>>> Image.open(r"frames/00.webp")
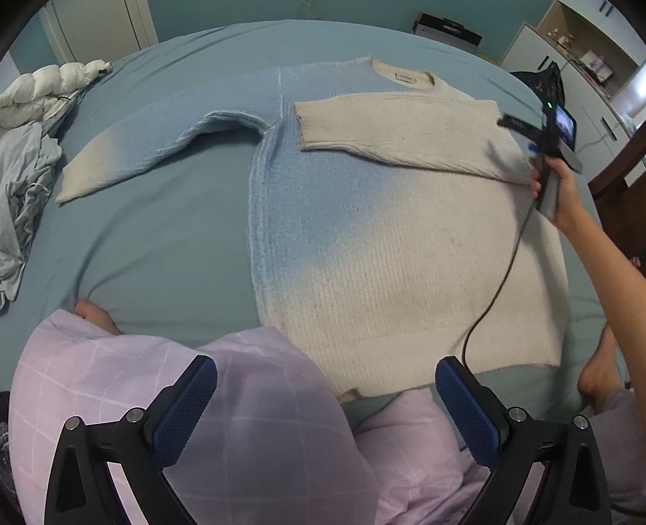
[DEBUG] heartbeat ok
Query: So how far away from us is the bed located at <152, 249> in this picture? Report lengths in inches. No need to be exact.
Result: 12 in.
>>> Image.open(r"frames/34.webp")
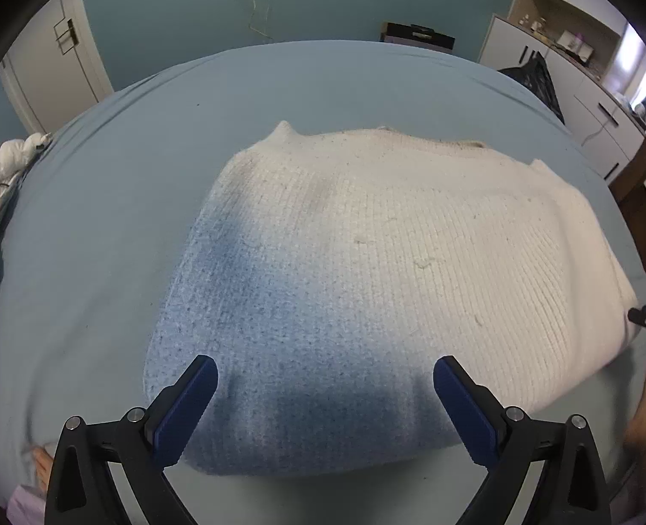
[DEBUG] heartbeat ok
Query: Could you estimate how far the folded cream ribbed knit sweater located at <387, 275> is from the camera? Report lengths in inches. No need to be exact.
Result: 6 in.
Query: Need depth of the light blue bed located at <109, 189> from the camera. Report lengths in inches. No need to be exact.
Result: 11 in.
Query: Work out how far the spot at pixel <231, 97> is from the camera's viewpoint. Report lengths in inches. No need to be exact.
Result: 14 in.
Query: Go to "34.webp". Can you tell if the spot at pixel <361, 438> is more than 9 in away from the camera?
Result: No.
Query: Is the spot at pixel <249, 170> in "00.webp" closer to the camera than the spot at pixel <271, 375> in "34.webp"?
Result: No.
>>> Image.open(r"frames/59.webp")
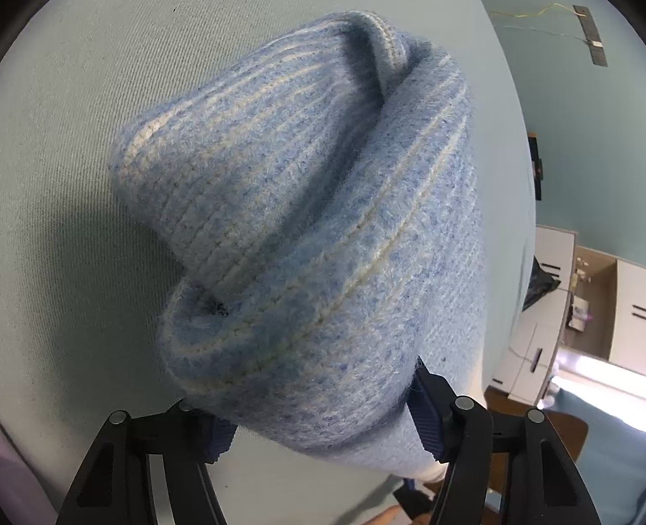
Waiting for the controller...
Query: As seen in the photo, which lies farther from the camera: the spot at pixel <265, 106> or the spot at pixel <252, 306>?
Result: The spot at pixel <265, 106>.
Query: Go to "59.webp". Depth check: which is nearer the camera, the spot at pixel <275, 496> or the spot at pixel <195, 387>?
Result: The spot at pixel <195, 387>.
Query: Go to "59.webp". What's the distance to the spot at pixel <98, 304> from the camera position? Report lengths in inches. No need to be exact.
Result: 3 in.
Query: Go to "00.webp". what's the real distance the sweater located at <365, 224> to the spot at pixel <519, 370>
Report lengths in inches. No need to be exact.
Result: 13 in.
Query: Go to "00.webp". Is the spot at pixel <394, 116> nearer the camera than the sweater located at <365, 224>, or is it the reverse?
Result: The sweater located at <365, 224>.
